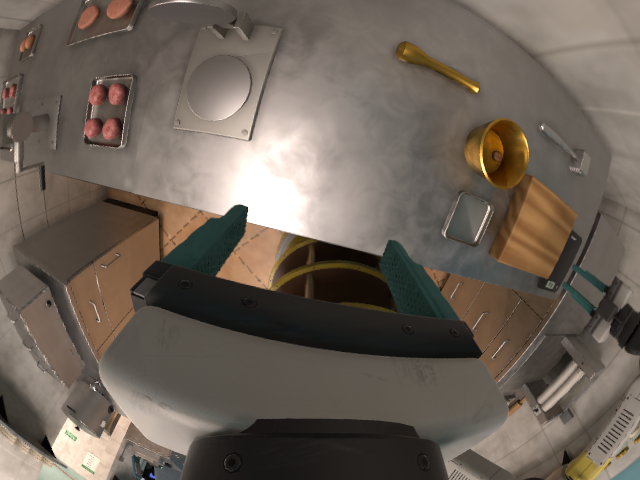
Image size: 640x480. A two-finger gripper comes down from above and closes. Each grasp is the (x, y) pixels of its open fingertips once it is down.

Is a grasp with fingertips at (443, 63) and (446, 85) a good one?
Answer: Yes

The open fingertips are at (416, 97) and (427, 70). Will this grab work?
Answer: No

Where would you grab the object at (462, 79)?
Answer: [[433, 82], [438, 56]]

